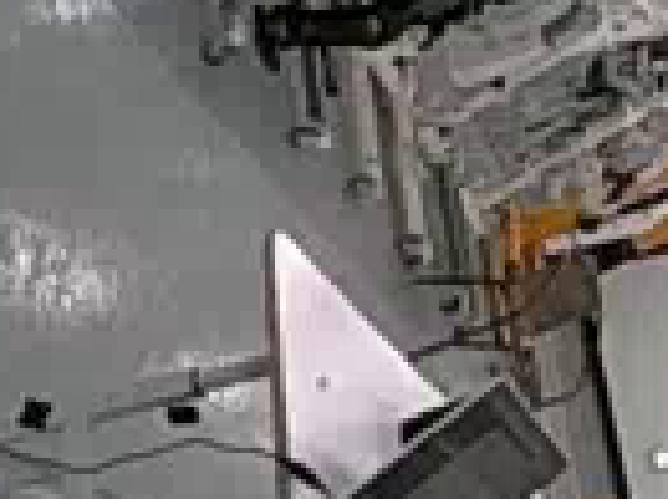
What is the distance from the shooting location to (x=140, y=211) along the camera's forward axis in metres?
2.525

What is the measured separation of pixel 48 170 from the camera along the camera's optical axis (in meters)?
2.199

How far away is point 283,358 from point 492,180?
452.8cm

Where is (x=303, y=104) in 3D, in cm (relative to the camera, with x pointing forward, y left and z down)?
(366.7, 10.5, -48.3)

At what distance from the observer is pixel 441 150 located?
5.302 metres

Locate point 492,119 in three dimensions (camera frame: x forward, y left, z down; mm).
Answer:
(5355, -756, -629)

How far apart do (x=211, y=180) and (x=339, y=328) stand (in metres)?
1.644

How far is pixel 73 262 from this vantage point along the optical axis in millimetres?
2207

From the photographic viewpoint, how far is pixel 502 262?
6475 millimetres

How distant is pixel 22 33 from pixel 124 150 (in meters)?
0.398

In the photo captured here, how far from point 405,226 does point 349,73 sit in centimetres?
70.3

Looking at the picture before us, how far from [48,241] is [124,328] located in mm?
292

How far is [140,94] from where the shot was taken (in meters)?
2.659

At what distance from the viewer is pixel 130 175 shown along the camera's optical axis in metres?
2.526

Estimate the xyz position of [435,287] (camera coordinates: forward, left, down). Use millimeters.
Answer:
(4995, -452, 170)

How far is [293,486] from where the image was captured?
1083mm

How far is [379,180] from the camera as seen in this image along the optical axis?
4.223 meters
